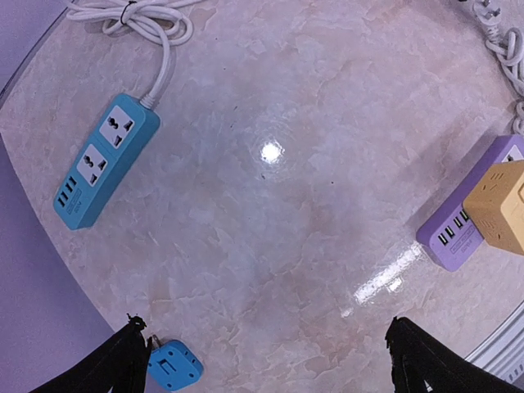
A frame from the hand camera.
Q1. you're the gripper. is the purple power strip less than 0.3 m from your fingertips?
A1. yes

